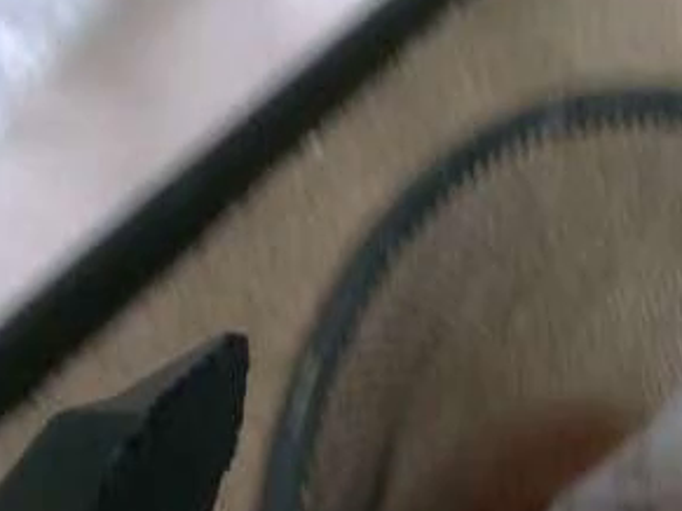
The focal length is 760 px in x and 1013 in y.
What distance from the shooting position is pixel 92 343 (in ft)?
1.496

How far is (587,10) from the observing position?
0.607 metres

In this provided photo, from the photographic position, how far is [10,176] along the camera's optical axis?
1.209 feet

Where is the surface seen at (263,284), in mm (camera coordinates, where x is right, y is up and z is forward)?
(-45, -14, 486)

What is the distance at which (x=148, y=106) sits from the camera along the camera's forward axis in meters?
0.411

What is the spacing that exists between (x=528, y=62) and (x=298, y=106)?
0.616 ft

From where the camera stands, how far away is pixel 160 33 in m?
0.396

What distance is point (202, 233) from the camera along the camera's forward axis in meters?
0.490

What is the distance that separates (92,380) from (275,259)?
0.118m

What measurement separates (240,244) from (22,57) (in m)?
0.237

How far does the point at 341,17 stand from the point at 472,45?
0.131 meters

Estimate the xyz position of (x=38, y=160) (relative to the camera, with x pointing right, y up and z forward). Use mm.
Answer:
(-133, 31, 376)

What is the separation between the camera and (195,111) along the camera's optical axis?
43.8cm

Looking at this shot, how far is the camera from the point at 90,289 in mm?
437

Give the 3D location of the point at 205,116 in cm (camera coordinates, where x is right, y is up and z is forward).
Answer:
(-7.2, 5.6, 44.6)

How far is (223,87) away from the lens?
447 millimetres
